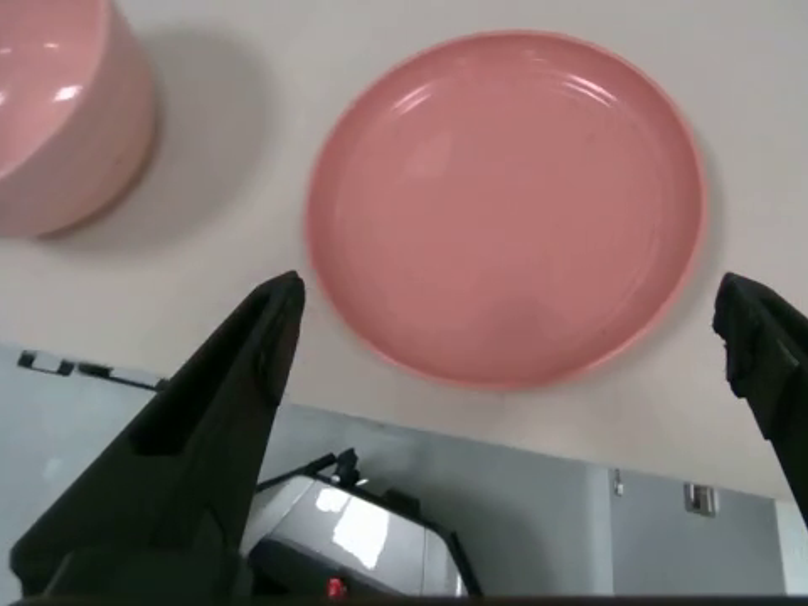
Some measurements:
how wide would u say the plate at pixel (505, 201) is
It's about 170 mm across.
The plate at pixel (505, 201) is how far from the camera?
The plate at pixel (505, 201) sits about 263 mm away.
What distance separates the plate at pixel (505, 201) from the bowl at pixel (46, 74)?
Estimated: 261 mm.
